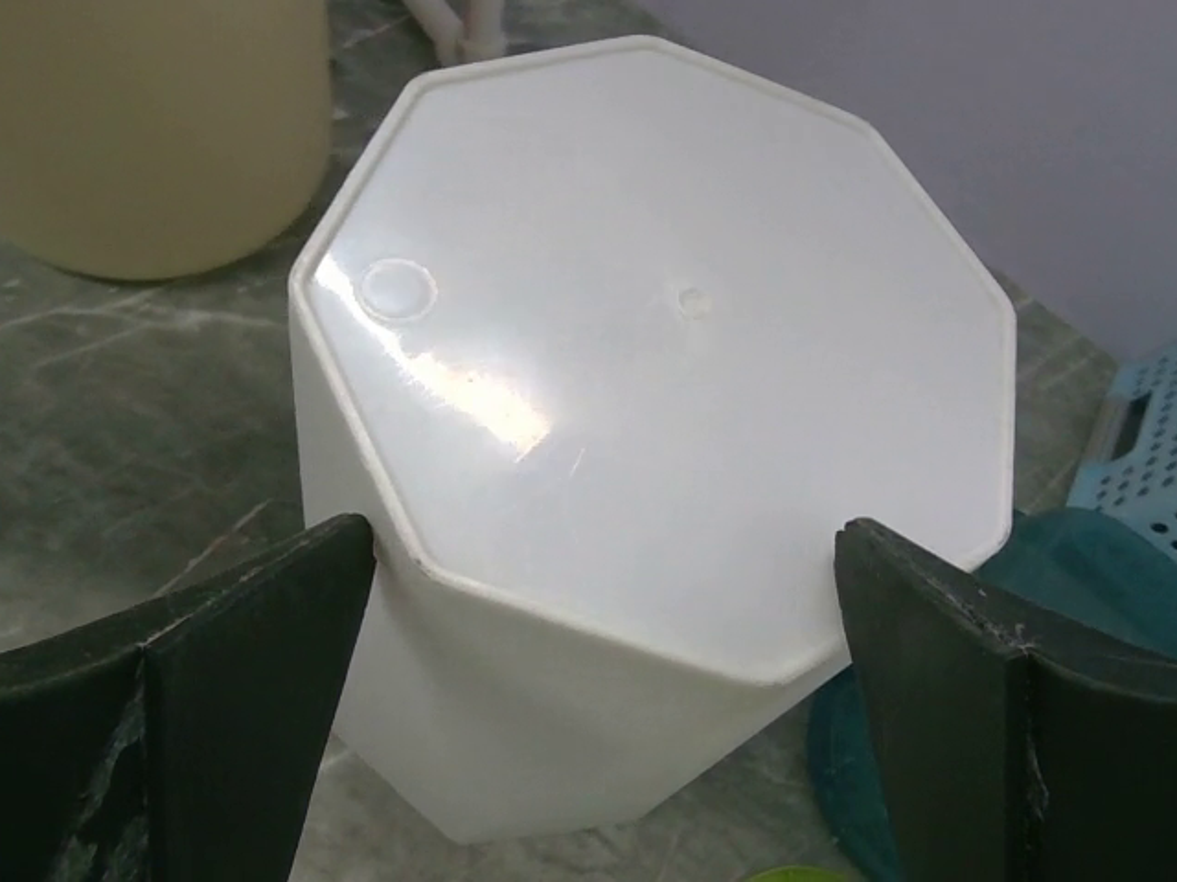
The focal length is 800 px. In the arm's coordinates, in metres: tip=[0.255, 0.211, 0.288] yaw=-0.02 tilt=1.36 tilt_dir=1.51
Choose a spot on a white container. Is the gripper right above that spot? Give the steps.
White container: pixel (655, 320)
Where the gripper would land: (603, 537)
Gap right in the picture: about 0.009 m
Gap up in the picture: about 0.047 m
Picture right, in the arm's axes = (cos(yaw), sin(yaw)) = (cos(-0.02), sin(-0.02)) = (1.000, -0.020)
Picture up, in the arm's axes = (-sin(yaw), cos(yaw)) = (0.020, 1.000)
Move = gap right * picture right + gap up * picture up = 0.009 * (1.000, -0.020) + 0.047 * (0.020, 1.000) = (0.010, 0.047) m
Goal = tip + move = (0.255, 0.211) + (0.010, 0.047) = (0.265, 0.258) m
Distance to move = sqrt(0.010^2 + 0.047^2) = 0.048 m
Lined up (within 0.02 m)? 0.048 >= 0.02, so no
